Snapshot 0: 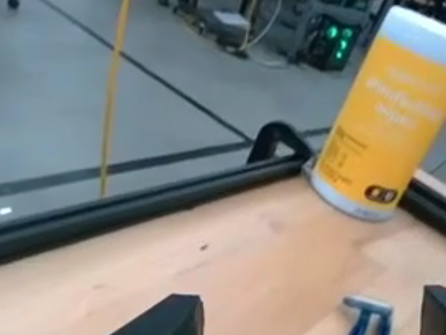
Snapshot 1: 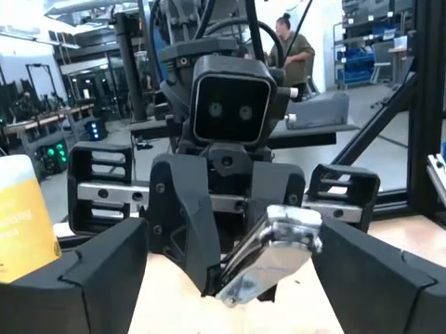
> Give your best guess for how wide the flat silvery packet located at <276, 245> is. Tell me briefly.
roughly 1.7 cm
